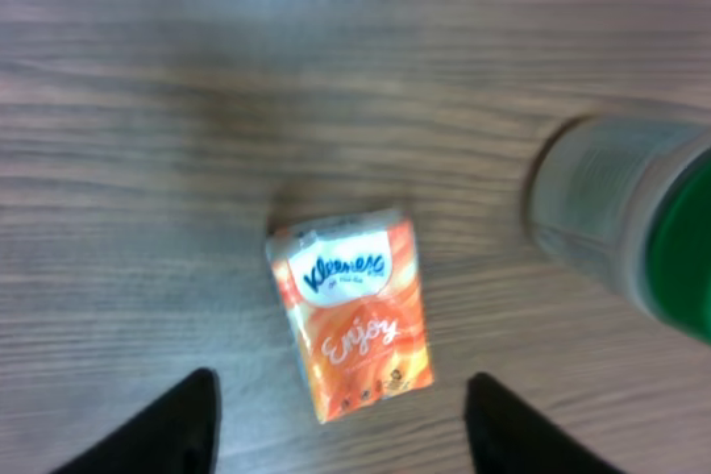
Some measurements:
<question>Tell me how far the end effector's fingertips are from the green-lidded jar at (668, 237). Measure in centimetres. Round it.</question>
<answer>about 10 cm</answer>
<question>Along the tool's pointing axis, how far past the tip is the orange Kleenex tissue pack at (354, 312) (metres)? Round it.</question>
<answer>about 0.06 m</answer>
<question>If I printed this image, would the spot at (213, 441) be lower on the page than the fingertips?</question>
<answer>yes</answer>
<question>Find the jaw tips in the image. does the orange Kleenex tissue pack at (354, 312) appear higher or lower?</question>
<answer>higher</answer>
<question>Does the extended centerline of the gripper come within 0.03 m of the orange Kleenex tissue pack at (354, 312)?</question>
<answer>yes</answer>
